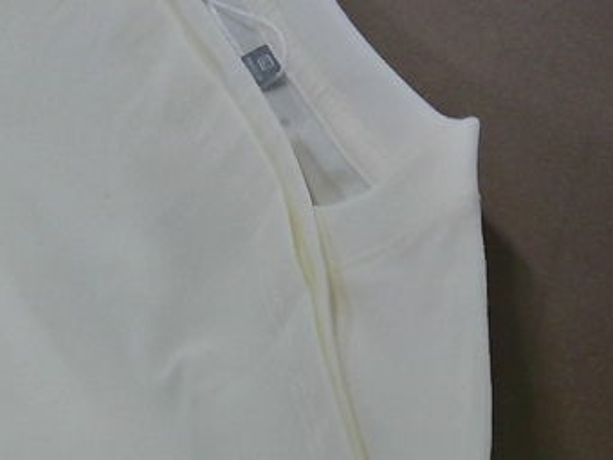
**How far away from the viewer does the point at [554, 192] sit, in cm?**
Approximately 24.4 cm.

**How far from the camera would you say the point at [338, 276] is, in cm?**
It's 25.1 cm away.

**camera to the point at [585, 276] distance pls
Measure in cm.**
About 23.7 cm.

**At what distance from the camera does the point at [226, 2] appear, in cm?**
Depth: 29.8 cm.

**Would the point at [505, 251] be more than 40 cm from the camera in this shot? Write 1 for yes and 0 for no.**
0

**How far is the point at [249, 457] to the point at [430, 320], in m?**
It comes to 0.071 m.

